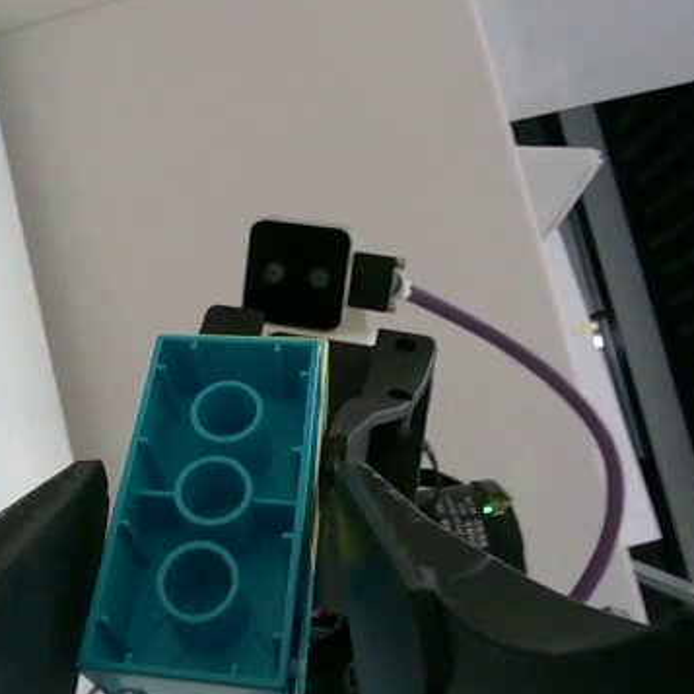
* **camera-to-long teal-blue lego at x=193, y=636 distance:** 11.2 cm
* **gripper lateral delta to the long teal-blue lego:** left by 0.4 cm
